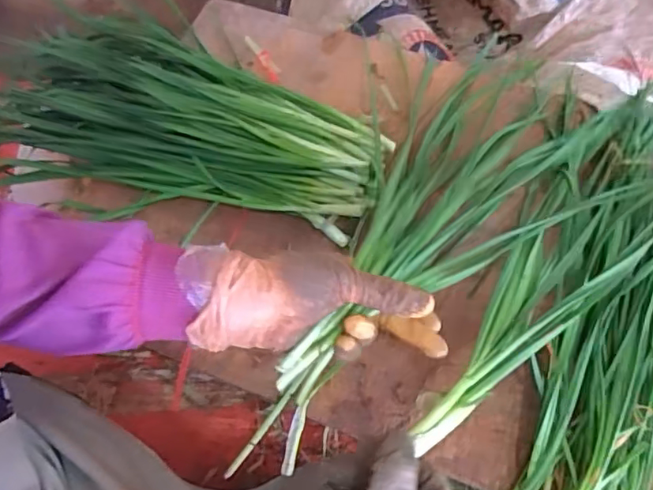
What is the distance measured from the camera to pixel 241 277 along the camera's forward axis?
1.157 feet

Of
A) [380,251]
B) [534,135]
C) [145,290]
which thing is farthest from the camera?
[534,135]

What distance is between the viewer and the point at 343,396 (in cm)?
46.6

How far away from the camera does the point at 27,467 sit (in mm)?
319

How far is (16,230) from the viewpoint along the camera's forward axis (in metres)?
0.34

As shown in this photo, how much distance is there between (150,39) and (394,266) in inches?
15.97

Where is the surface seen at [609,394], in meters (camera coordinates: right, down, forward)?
(0.221, 0.117, 0.442)

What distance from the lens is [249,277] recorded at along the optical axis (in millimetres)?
355

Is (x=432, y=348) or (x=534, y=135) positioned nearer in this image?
(x=432, y=348)

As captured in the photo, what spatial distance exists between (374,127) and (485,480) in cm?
32.2

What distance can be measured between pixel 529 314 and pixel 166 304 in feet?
0.81

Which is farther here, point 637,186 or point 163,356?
point 163,356

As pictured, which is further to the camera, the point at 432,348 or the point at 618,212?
the point at 618,212

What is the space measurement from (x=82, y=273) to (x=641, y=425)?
0.42m

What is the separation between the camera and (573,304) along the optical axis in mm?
406

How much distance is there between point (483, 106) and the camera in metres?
0.58

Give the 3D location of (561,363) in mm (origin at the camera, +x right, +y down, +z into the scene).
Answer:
(178, 90, 431)

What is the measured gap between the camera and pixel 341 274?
36.5 centimetres

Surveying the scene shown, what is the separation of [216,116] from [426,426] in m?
0.34

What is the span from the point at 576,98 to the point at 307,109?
28.0cm

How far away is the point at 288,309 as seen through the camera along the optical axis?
35.6 centimetres

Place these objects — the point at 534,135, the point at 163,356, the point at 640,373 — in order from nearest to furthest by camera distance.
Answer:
the point at 640,373 < the point at 534,135 < the point at 163,356

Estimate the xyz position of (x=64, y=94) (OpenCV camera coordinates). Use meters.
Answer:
(-0.272, -0.156, 0.587)
